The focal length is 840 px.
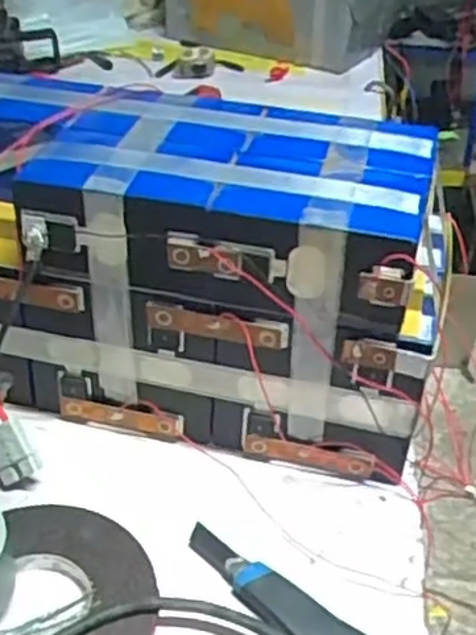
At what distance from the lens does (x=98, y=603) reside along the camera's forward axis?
22.06 inches

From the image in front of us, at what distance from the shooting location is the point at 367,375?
624 mm

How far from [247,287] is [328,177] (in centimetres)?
10.1

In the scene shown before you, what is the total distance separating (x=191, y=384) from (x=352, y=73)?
95.0 cm

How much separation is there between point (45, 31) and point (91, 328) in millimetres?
984

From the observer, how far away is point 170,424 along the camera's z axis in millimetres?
712

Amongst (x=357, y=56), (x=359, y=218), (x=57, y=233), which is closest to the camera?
(x=359, y=218)

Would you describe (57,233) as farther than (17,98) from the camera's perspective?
No

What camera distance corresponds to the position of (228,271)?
605 mm

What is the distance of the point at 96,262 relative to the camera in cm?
64.1

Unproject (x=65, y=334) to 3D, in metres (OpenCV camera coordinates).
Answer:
(-0.144, 0.014, 0.693)

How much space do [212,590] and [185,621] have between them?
0.185 feet

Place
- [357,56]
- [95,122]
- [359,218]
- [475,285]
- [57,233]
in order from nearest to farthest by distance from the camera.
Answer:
[359,218] → [57,233] → [95,122] → [357,56] → [475,285]

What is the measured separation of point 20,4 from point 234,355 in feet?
3.65

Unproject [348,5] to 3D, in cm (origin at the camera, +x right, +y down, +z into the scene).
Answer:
(19.1, -53.8, 147.5)

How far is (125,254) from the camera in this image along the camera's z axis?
628 millimetres

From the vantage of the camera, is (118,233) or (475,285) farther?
(475,285)

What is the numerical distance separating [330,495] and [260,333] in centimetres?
15.6

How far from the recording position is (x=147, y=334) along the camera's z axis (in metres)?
0.66

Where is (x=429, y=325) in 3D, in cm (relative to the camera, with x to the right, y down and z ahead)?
(14.4, 0.6, 63.4)

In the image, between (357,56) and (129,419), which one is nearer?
(129,419)

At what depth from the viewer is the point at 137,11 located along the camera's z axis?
5.705 feet

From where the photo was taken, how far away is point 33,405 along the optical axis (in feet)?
2.45
